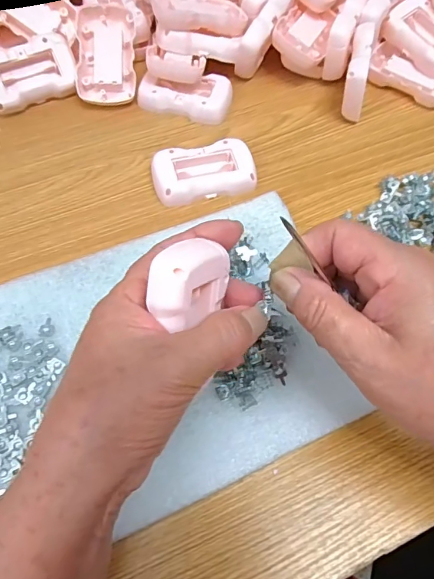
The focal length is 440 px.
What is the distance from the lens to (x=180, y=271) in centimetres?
20.3

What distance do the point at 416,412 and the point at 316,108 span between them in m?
0.33

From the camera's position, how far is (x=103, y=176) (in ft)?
1.27

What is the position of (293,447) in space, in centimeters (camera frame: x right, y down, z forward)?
(4.8, 10.0, 28.2)

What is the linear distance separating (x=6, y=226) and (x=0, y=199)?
0.098ft

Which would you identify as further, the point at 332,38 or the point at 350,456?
the point at 332,38

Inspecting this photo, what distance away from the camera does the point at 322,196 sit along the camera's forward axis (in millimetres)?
385

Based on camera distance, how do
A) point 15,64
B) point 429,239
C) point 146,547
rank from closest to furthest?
point 146,547, point 429,239, point 15,64

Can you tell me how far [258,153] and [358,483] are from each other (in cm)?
27.9

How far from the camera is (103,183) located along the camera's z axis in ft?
1.26

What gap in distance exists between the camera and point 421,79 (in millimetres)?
444

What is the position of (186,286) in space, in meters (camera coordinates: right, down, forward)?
(-0.014, -0.001, 0.205)

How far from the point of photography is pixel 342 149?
41.5 centimetres

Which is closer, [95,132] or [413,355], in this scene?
[413,355]

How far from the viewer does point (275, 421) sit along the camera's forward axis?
11.29 inches

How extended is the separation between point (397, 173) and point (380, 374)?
0.26 metres

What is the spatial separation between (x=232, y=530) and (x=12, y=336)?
0.19 m

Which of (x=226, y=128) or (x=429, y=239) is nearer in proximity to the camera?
(x=429, y=239)

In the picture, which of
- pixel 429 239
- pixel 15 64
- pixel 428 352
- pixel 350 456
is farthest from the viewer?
pixel 15 64

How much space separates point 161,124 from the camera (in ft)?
1.37

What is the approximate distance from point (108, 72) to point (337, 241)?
315 mm

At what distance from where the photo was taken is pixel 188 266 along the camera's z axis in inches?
8.08

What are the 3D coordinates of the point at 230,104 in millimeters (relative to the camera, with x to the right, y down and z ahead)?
(13, -180, 431)
